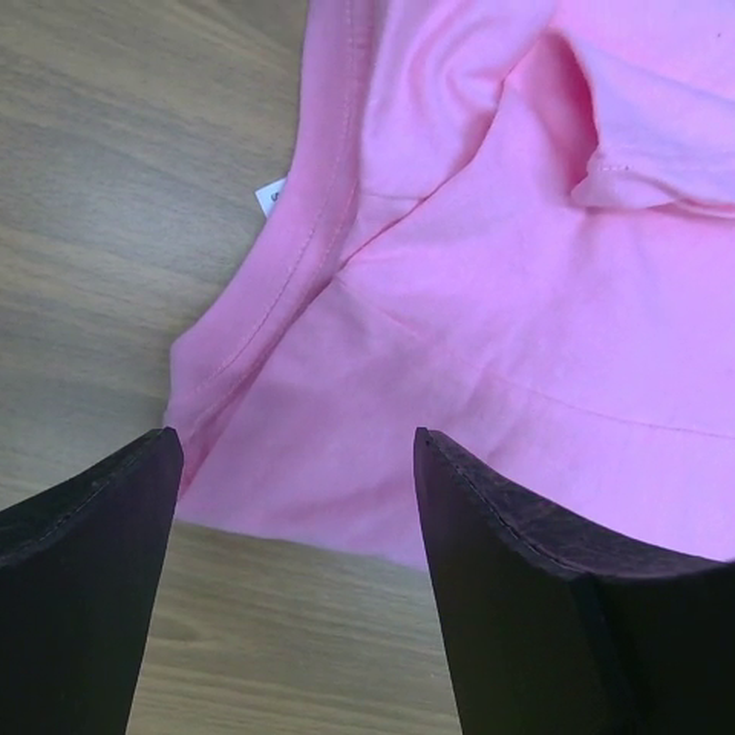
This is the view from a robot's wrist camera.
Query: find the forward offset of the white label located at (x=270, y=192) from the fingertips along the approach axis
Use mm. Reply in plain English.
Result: In the pointing direction, the distance still to close between the jaws and the white label located at (x=270, y=192) is 90 mm.
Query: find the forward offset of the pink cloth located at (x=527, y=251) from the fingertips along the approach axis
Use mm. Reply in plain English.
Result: In the pointing direction, the distance still to close between the jaws and the pink cloth located at (x=527, y=251) is 80 mm.
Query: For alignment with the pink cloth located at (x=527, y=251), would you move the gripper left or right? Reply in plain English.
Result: The pink cloth located at (x=527, y=251) lies to the gripper's right.
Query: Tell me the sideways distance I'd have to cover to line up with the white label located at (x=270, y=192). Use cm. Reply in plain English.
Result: Taken left-right from the claw, the white label located at (x=270, y=192) is located 1.0 cm to the left.
